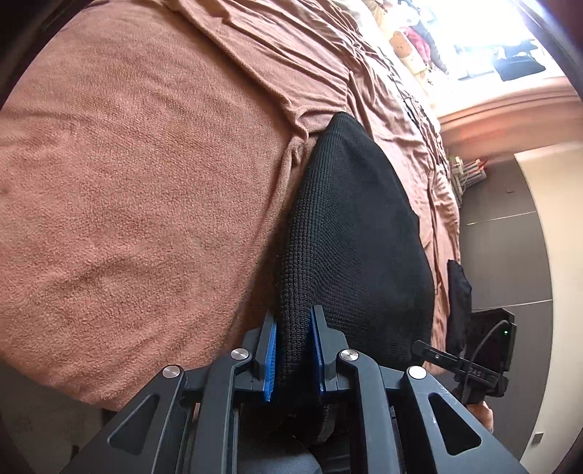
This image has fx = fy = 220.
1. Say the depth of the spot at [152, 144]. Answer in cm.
10.4 cm
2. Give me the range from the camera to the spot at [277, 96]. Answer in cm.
17.6 cm
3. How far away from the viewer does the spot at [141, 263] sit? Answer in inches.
3.7 in
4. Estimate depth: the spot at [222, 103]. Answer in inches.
5.7 in
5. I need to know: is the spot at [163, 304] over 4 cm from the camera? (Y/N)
Y
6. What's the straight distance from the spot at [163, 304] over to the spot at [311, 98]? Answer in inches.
10.7 in
